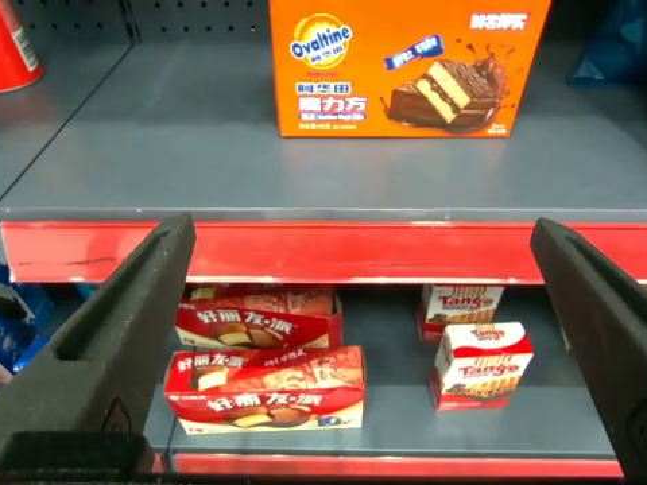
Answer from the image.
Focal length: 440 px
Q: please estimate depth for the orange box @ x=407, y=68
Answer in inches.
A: 11.9 inches
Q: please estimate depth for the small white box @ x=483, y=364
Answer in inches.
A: 20.9 inches
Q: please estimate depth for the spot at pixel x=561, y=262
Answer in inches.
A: 4.1 inches
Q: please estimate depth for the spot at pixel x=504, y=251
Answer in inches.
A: 11.0 inches
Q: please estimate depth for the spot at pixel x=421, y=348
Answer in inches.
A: 26.3 inches
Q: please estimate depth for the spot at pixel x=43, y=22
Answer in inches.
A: 20.4 inches
